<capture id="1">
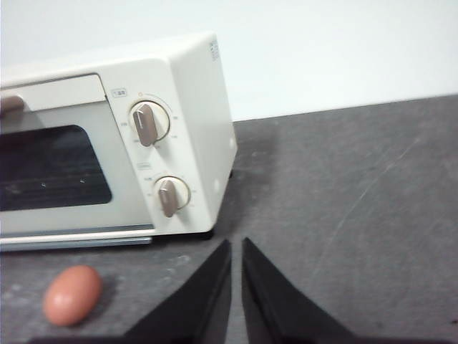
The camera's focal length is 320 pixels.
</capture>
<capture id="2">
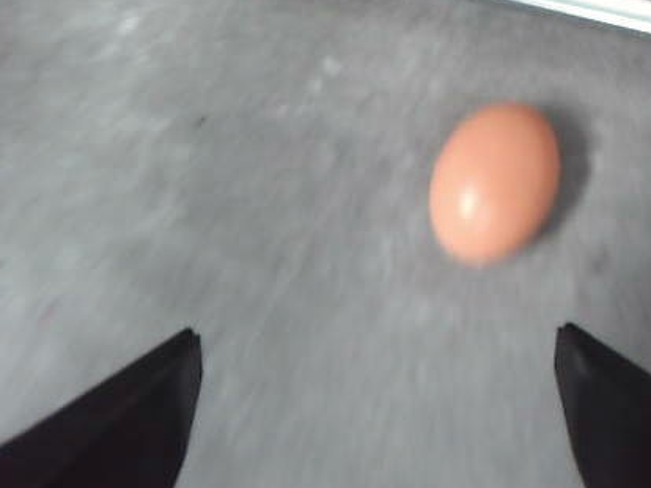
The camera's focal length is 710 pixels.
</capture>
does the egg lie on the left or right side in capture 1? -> Left.
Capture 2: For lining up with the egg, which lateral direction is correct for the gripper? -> Right.
